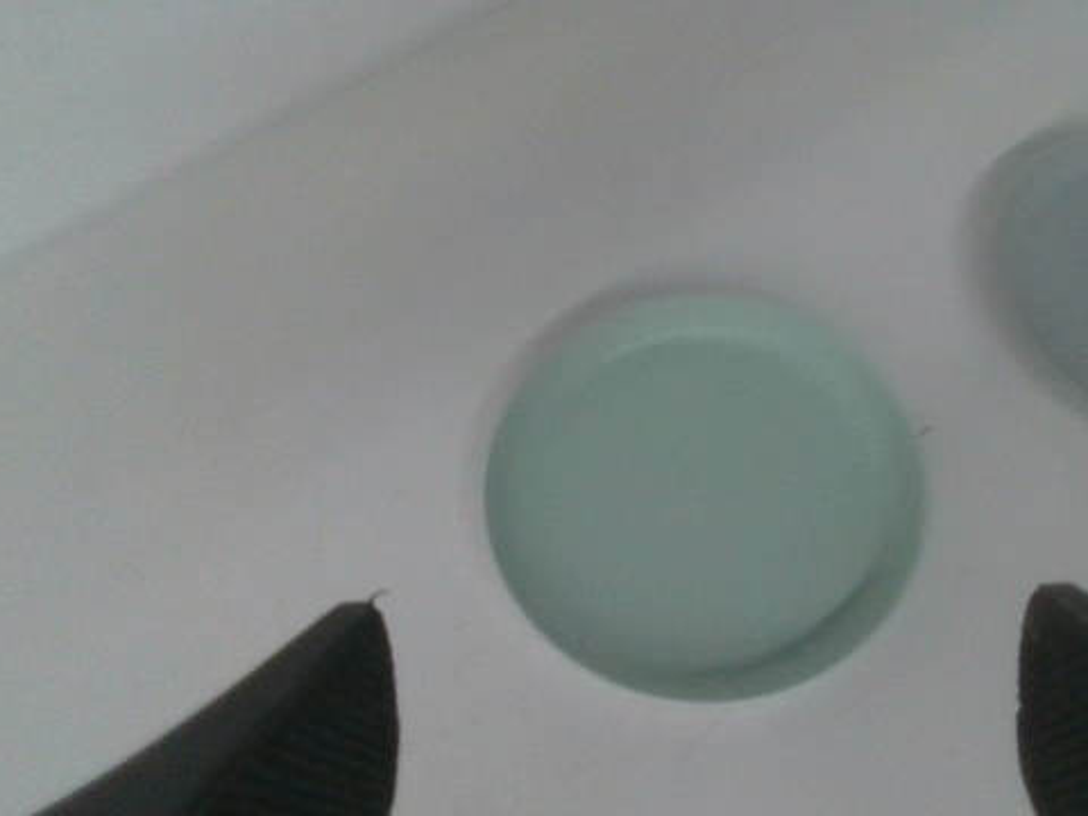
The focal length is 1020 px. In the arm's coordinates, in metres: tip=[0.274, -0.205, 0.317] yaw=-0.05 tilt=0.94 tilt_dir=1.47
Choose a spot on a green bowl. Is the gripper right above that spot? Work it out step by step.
Green bowl: pixel (706, 504)
Going straight down, the gripper lands: below the image
Gap right in the image ≈ 0.027 m
Gap up in the image ≈ 0.165 m
Image right, in the arm's axes = (cos(yaw), sin(yaw)) = (cos(-0.05), sin(-0.05)) = (0.999, -0.050)
Image up, in the arm's axes = (-sin(yaw), cos(yaw)) = (0.050, 0.999)
Move = gap right × image right + gap up × image up = 0.027 × (0.999, -0.050) + 0.165 × (0.050, 0.999) = (0.035, 0.163) m
Goal = tip + move = (0.274, -0.205) + (0.035, 0.163) = (0.309, -0.042) m
Distance to move = √(0.035² + 0.163²) = 0.167 m
Lined up (within 0.02 m)? 0.167 ≥ 0.02, so no
